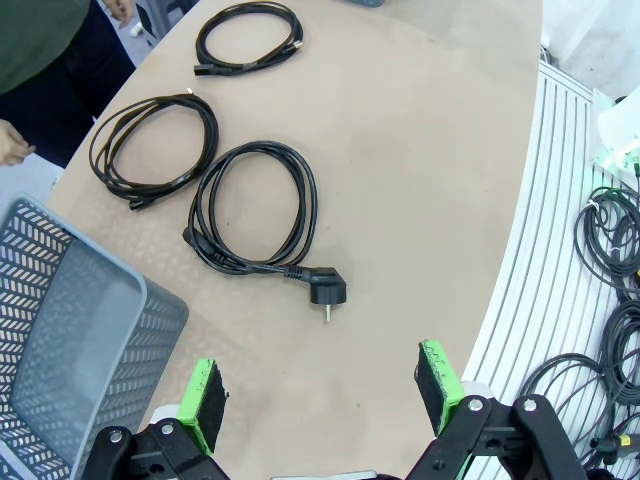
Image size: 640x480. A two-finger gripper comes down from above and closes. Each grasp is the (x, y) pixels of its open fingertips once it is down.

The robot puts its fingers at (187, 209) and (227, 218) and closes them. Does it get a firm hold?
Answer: Yes

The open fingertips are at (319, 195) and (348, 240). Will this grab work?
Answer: No

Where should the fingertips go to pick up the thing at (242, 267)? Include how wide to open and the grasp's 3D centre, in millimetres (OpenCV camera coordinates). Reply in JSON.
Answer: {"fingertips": [[270, 287], [282, 219]], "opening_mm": 78, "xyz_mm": [-46, 9, 395]}

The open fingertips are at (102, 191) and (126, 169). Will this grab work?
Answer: Yes

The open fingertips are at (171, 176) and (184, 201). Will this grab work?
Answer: Yes

